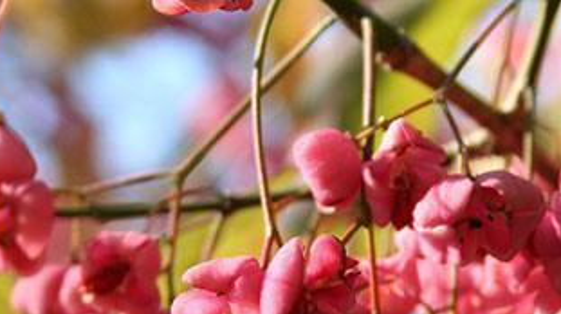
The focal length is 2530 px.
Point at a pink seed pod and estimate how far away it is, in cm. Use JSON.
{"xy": [478, 217], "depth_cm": 25.7}
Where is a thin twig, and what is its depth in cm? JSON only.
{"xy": [184, 208], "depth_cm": 29.7}
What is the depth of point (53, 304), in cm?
29.1
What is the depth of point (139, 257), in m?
0.281
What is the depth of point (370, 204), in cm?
26.2
